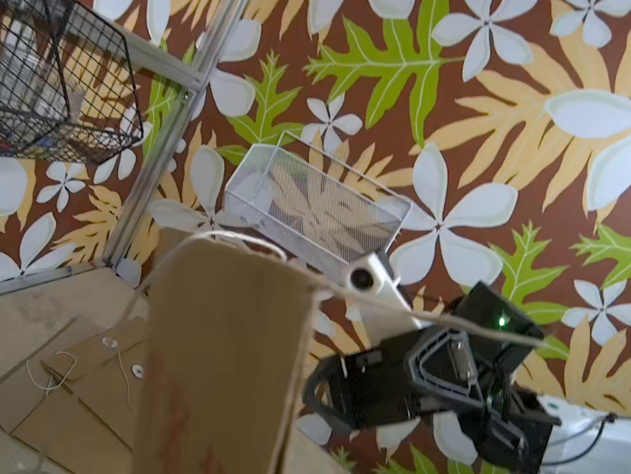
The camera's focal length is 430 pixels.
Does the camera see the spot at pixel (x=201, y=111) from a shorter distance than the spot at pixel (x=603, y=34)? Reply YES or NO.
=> NO
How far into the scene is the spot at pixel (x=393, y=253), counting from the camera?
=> 788 mm
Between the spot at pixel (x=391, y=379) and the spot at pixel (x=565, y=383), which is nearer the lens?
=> the spot at pixel (x=391, y=379)
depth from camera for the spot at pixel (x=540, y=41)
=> 717 mm
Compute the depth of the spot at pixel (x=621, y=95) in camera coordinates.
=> 702 mm
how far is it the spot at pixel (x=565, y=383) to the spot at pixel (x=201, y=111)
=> 773 mm
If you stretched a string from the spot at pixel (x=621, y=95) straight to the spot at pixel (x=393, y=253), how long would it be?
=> 370 mm
